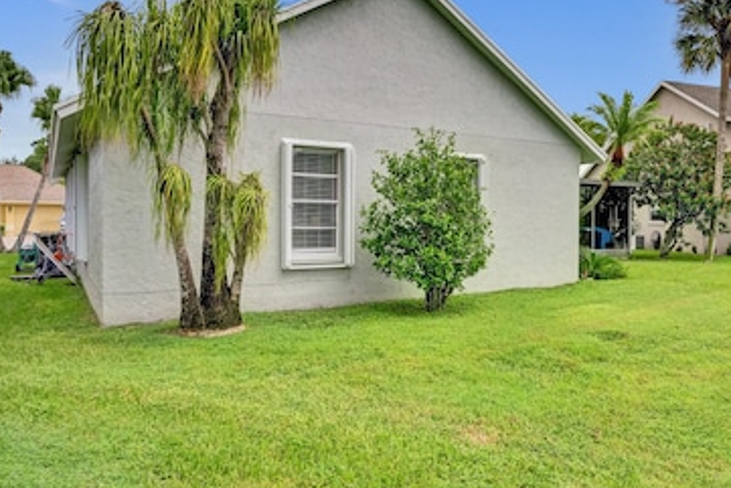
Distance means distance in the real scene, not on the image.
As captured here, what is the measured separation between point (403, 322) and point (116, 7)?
18.7 feet

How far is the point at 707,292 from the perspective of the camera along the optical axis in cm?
1302

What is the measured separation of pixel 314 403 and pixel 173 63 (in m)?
4.97

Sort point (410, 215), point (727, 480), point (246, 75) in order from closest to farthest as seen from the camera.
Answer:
point (727, 480)
point (246, 75)
point (410, 215)

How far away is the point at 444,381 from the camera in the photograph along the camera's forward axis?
22.0ft

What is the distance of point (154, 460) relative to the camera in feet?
15.4

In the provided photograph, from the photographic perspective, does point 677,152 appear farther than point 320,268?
Yes

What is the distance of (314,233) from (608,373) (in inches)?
229

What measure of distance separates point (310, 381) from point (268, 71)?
420cm

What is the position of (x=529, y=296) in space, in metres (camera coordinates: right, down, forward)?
(3.22, 1.02, 12.44)

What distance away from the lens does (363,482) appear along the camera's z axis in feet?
13.8

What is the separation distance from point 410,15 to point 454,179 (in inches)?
140

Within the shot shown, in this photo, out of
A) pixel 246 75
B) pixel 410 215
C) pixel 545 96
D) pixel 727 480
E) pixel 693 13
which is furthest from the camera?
pixel 693 13

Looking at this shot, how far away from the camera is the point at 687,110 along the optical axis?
28.1 meters

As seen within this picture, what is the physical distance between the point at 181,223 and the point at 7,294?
307 inches

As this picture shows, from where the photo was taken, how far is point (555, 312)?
10.5 meters

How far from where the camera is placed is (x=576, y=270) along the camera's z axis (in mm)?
14300

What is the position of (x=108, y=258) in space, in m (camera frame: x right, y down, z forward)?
(-3.70, 0.20, 9.96)

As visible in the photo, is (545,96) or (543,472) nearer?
(543,472)

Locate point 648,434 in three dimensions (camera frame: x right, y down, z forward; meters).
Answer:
(2.33, 1.56, 5.15)

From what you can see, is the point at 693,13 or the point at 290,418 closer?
the point at 290,418

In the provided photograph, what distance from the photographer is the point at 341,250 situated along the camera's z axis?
37.4ft

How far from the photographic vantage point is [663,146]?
74.3ft
